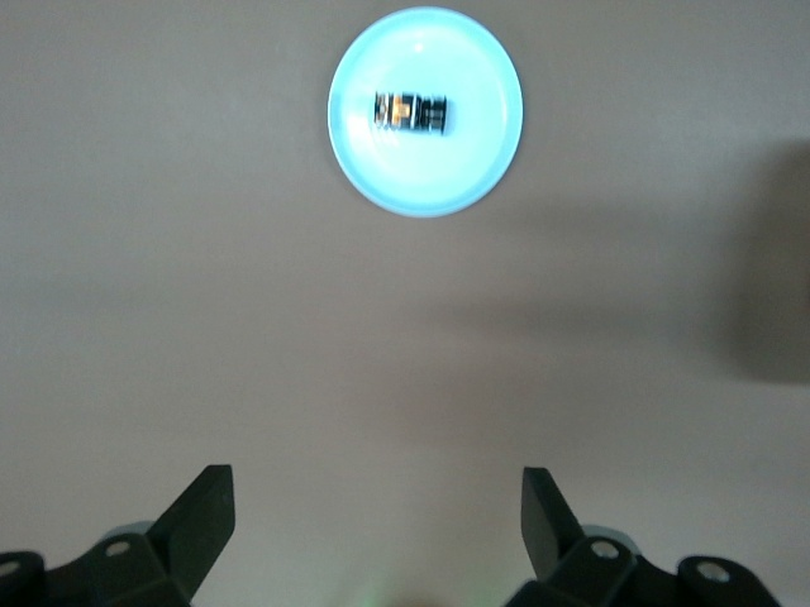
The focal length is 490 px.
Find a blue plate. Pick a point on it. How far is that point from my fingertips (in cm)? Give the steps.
Where the fingertips would meet: pixel (378, 494), depth ≈ 16.4 cm
Blue plate: pixel (428, 51), depth ≈ 45.7 cm
Forward = object depth - fingertip depth = 45.7 - 16.4 = 29.3 cm
Right of the fingertips ≈ 2.8 cm
Down from the fingertips ≈ -30.4 cm
Straight-line distance = √(forward² + right² + down²) = √(29.3² + 2.8² + (-30.4)²) = 42.3 cm
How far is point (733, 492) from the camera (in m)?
0.584
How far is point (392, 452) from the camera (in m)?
0.588
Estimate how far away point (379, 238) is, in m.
0.517
